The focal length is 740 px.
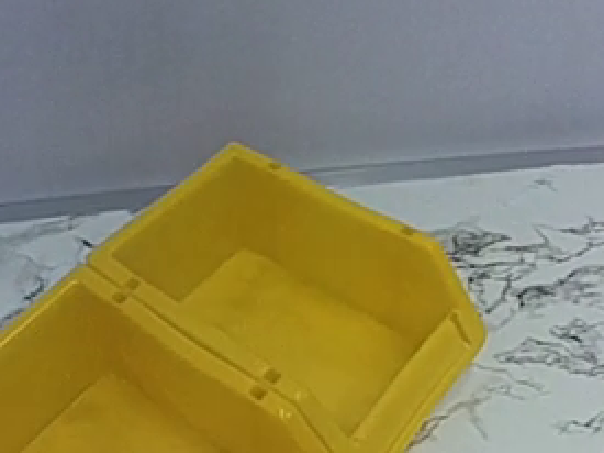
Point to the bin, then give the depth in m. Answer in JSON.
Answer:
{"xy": [198, 427], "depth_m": 0.376}

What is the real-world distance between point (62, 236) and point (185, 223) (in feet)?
0.408

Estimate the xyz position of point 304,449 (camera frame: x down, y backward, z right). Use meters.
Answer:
(0.097, -0.313, 0.000)

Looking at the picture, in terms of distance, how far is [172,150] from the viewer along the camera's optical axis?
0.525 metres

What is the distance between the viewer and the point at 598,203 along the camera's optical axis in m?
0.507

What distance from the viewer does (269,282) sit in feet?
1.503

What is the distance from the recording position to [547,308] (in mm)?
442

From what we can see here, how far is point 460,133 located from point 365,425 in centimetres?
27.6

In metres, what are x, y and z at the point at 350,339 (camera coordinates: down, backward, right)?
(0.066, -0.427, 0.028)

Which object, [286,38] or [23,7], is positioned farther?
[286,38]

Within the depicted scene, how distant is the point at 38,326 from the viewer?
351mm

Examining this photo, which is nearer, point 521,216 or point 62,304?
point 62,304

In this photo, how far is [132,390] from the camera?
1.317 ft

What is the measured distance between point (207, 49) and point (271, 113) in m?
0.069

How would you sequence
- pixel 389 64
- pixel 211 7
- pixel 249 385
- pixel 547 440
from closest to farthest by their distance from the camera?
pixel 249 385, pixel 547 440, pixel 211 7, pixel 389 64

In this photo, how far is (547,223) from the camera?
49.5 centimetres

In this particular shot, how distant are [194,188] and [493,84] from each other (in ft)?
0.780

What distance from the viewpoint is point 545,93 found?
0.527 m
